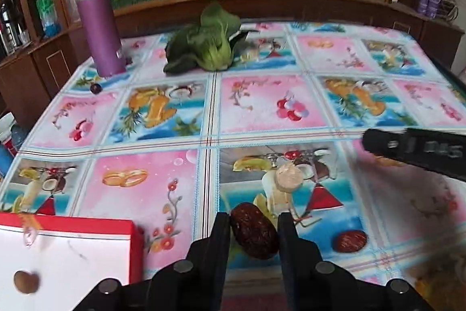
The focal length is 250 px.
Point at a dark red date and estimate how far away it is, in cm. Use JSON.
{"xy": [255, 234], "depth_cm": 11.1}
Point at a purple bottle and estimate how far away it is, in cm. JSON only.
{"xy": [97, 22], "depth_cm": 31.6}
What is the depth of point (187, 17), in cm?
101.7
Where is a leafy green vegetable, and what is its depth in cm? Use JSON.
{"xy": [206, 46], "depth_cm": 32.8}
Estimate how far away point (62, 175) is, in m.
0.232
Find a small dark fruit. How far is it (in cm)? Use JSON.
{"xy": [96, 89], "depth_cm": 34.3}
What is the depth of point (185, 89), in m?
0.337
